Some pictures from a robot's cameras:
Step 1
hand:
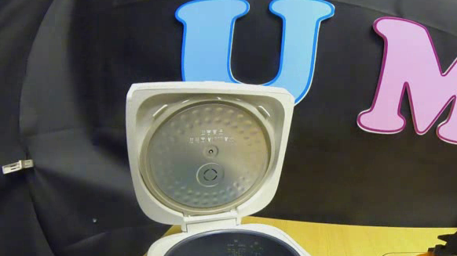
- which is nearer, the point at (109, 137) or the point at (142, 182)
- The point at (142, 182) is in front.
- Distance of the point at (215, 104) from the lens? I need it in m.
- It's about 0.346 m away.
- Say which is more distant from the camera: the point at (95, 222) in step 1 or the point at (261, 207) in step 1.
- The point at (95, 222) in step 1, it's more distant.
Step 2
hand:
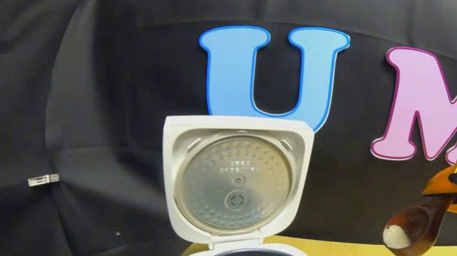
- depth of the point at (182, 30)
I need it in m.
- It's 0.586 m away.
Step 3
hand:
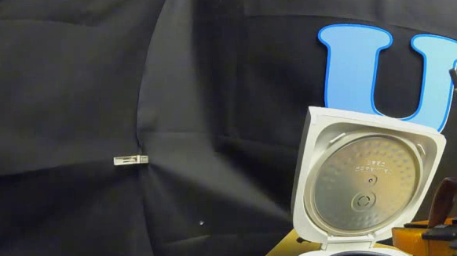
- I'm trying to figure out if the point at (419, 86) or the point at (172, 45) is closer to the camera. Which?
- The point at (419, 86) is in front.
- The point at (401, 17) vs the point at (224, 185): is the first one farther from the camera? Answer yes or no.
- No
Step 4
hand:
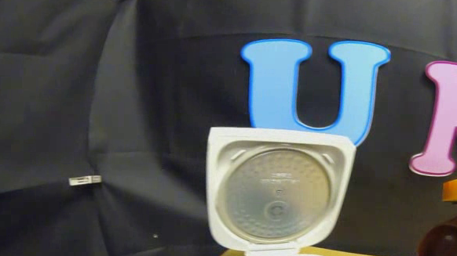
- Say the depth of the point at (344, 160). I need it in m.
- That's 0.377 m.
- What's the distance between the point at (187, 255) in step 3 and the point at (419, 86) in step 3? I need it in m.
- ~0.828 m
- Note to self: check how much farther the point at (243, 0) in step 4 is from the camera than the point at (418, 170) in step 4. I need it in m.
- Roughly 0.143 m.
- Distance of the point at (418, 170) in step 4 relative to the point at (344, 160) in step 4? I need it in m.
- ~0.238 m
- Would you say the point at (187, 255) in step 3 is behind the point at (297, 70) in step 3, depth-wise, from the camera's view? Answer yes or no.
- Yes
